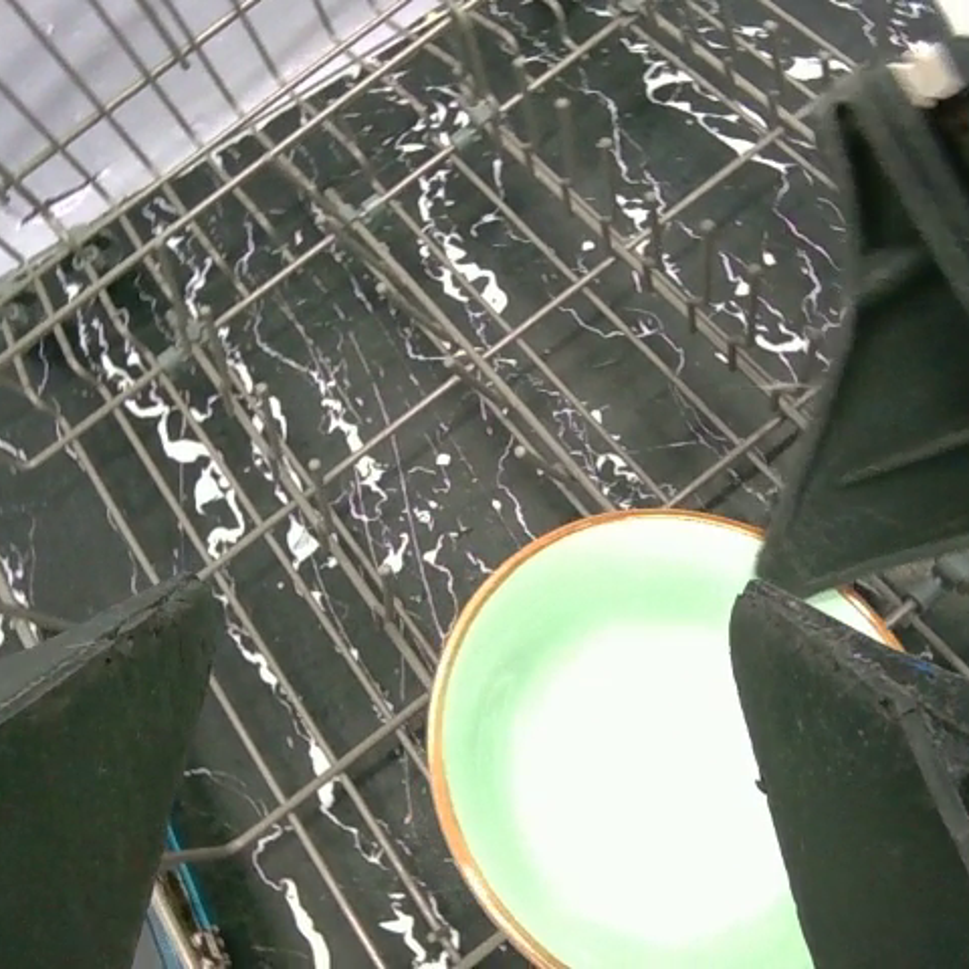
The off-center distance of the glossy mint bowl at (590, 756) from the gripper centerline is 31 mm to the right.
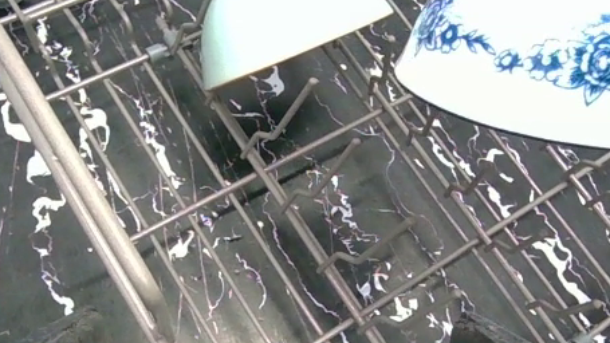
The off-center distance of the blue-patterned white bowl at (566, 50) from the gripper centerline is 85 mm to the right.
